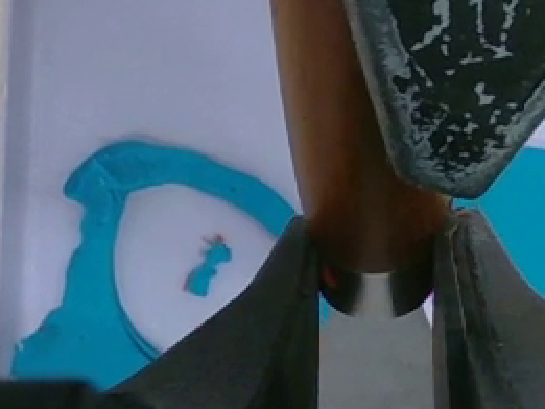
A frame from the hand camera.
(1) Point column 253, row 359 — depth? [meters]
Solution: 0.091 m.
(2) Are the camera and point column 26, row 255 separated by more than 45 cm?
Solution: No.
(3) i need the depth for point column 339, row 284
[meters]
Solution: 0.134 m.
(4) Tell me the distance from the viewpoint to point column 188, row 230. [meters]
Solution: 0.305 m.
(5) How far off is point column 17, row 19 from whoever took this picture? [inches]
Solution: 12.1 in.
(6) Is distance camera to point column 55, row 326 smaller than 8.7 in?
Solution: No.
